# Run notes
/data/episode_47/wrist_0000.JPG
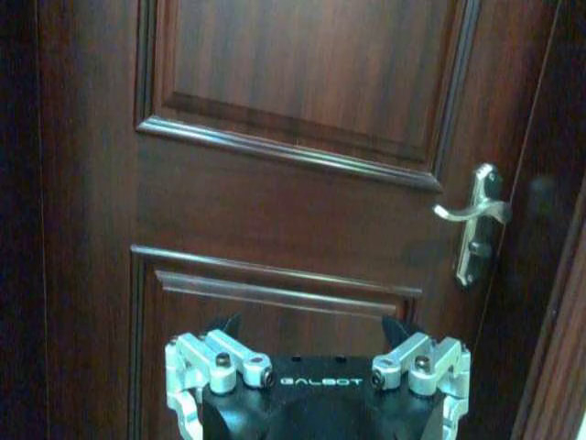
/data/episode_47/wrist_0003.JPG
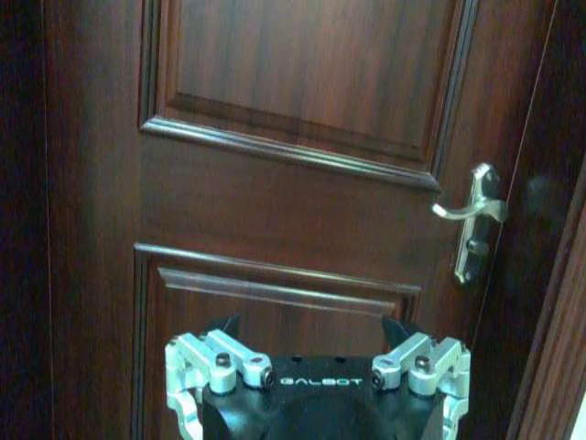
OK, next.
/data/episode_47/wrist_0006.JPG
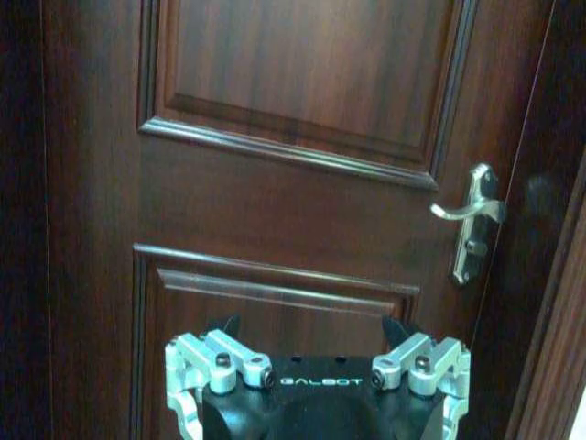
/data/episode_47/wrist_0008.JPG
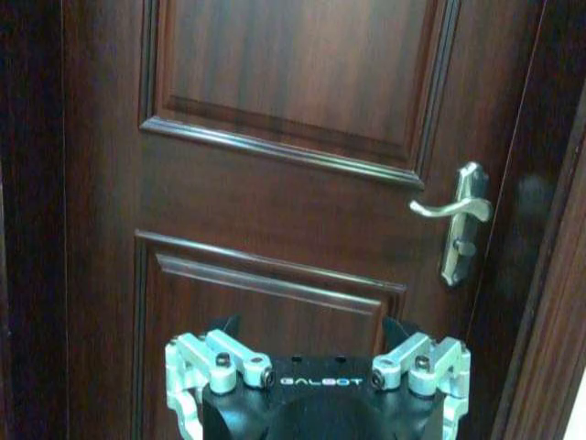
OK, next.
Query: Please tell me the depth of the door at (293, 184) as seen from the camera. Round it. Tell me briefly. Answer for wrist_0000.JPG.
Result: Roughly 16 inches.
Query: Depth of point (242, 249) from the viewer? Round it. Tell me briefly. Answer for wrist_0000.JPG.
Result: 17 inches or so.
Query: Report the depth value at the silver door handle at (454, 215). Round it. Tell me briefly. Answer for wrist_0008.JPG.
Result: The depth is 17 inches.
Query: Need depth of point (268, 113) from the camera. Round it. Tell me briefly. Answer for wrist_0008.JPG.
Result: Maybe 17 inches.
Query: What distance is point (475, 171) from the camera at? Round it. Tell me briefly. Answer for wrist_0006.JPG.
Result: 17 inches or so.
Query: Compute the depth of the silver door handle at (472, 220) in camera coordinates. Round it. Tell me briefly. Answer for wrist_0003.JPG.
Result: Estimated at 17 inches.
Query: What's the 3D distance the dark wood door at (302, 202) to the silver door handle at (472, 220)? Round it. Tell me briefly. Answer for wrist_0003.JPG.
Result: Straight line: 10 inches.
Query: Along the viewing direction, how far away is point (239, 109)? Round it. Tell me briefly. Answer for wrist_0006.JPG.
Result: Maybe 16 inches.
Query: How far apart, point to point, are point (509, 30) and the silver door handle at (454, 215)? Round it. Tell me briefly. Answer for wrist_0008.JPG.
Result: roughly 8 inches
